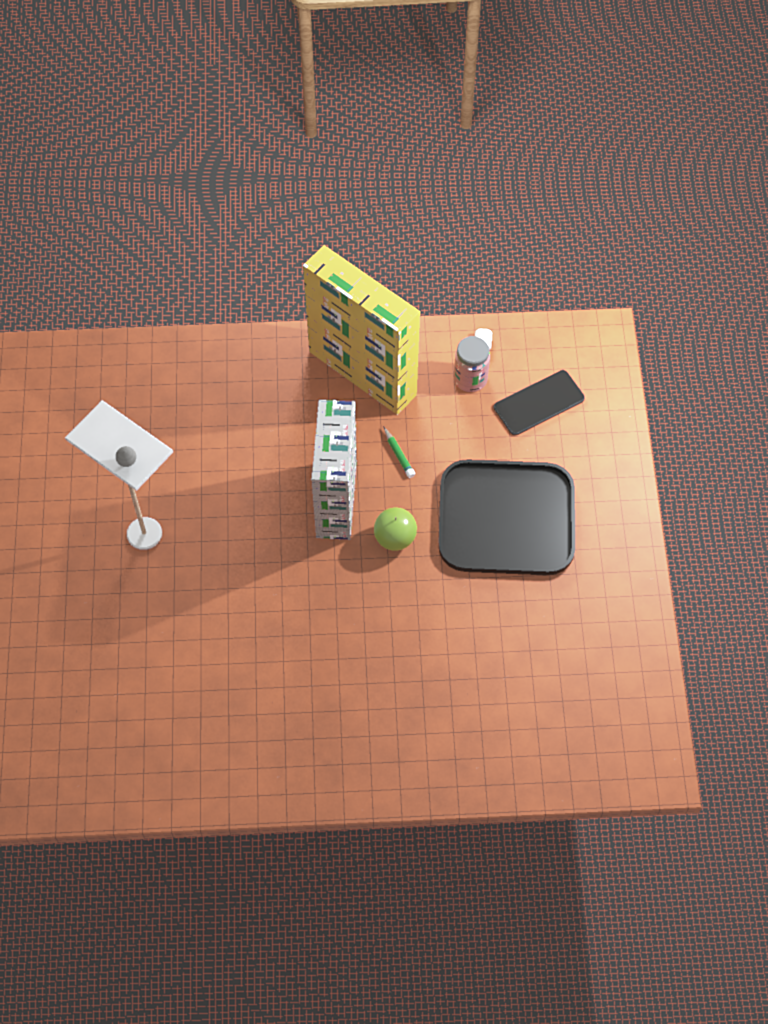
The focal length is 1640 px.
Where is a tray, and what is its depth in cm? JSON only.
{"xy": [507, 517], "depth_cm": 283.6}
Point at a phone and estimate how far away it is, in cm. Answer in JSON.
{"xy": [539, 402], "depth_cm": 293.5}
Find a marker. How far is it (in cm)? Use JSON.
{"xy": [399, 454], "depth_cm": 288.0}
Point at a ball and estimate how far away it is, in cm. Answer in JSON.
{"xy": [125, 456], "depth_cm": 249.4}
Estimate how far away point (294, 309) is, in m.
3.777
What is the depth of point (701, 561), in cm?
348.8
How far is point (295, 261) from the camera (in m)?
3.838
